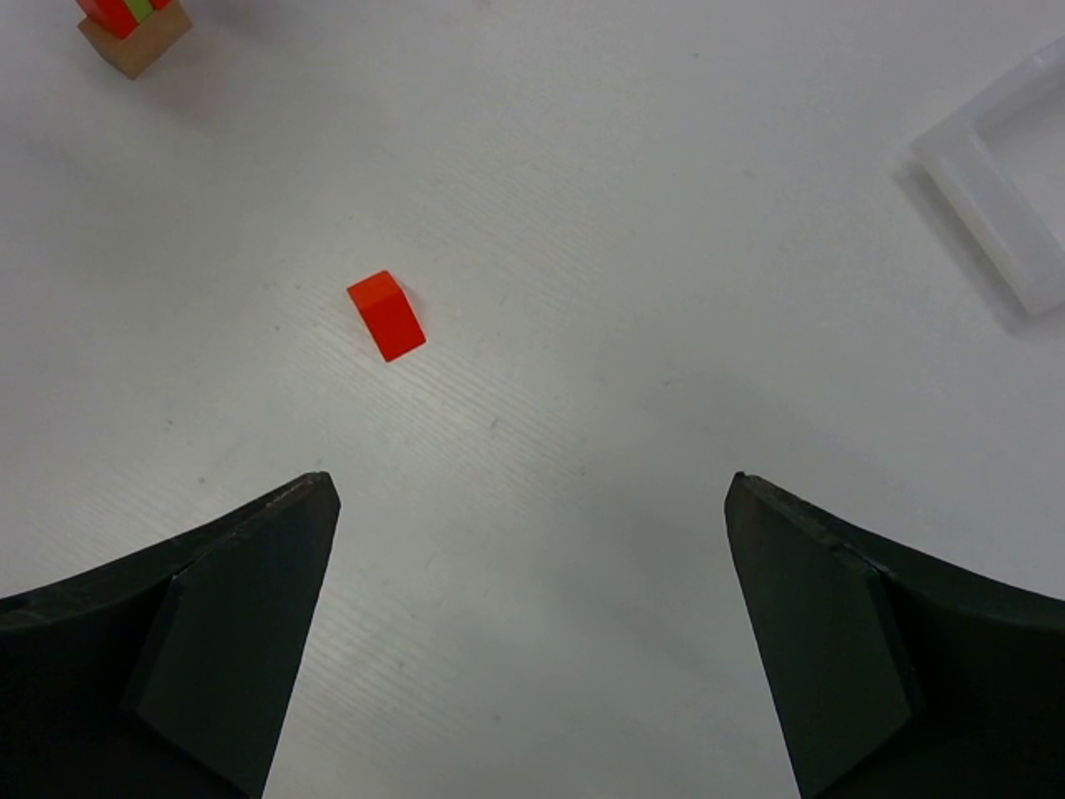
Input: Quick one: is the red block located at (378, 298) under 1.1 cm wide? True or false?
Output: false
Input: How much length does the red block located at (378, 298) have (cm)?
Output: Around 4 cm, longest side.
Input: How far from the camera would you say the red block located at (378, 298) is (cm)?
Output: That's 34 cm.
